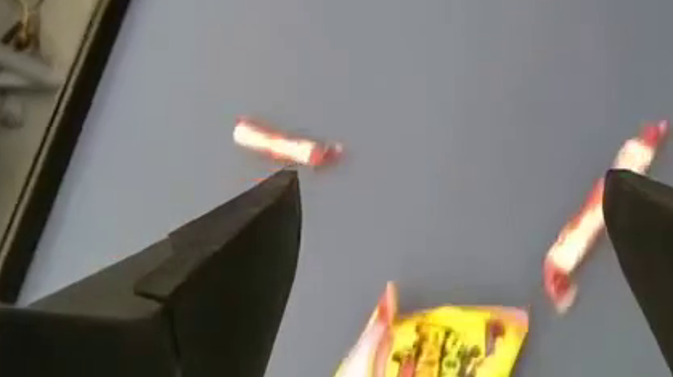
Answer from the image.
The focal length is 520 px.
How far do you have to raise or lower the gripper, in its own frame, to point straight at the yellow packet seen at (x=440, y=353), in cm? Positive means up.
-11.2

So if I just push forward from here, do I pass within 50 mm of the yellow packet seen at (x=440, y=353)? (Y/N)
N

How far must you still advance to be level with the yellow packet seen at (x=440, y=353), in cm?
7.1

